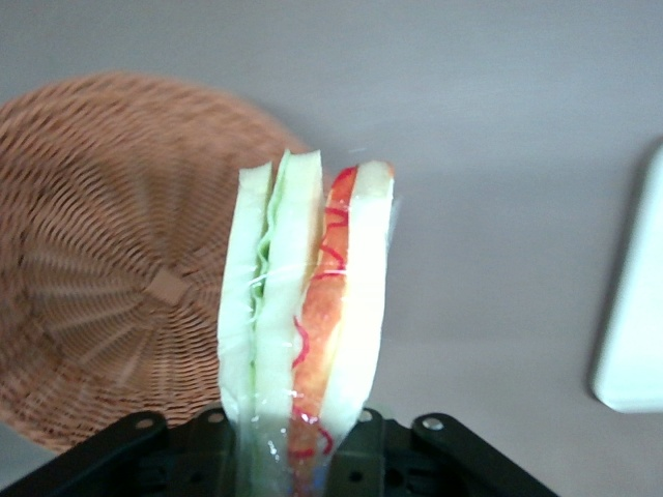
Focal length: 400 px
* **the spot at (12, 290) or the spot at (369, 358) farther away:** spot at (12, 290)
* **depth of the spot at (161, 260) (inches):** 12
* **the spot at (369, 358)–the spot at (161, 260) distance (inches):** 10
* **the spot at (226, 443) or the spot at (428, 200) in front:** spot at (226, 443)
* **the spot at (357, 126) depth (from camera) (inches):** 12
